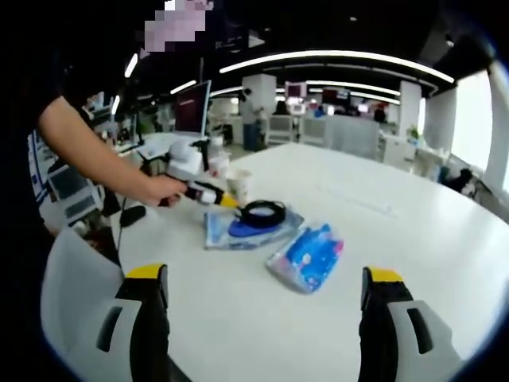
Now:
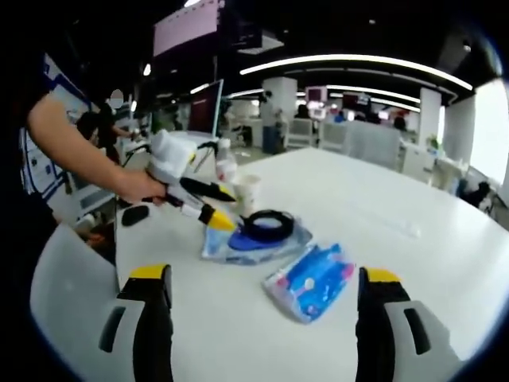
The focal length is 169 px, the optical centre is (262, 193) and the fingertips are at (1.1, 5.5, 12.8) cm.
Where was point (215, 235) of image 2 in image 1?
[216, 225]
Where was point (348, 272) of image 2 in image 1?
[339, 247]
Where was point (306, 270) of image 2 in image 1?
[302, 248]
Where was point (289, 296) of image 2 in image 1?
[291, 270]
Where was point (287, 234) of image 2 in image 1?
[281, 220]
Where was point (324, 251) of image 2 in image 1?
[315, 231]
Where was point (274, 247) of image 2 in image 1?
[271, 231]
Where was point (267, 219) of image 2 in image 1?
[261, 208]
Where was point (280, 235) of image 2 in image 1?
[275, 221]
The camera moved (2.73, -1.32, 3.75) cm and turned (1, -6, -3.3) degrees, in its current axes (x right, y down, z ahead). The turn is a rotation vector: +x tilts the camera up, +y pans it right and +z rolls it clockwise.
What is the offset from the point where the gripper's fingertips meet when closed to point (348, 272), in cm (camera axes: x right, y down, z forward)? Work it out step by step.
Match in image 1: (339, 247)
Lens distortion: too large to triangulate
Depth by eye ≈ 23.5 cm
Right of the camera ≈ 14.6 cm
Down from the camera ≈ 13.3 cm
From the fingertips = (right, down, depth) - fingertips = (14.6, 13.3, 23.5) - (1.1, 5.5, 12.8) = (13.5, 7.8, 10.7) cm
Between the fingers? no
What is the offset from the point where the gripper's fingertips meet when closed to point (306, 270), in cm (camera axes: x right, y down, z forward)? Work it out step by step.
Match in image 1: (302, 248)
Lens distortion: too large to triangulate
Depth by eye ≈ 23.0 cm
Right of the camera ≈ 6.7 cm
Down from the camera ≈ 11.5 cm
From the fingertips = (right, down, depth) - fingertips = (6.7, 11.5, 23.0) - (1.1, 5.5, 12.8) = (5.6, 6.0, 10.2) cm
Between the fingers? no
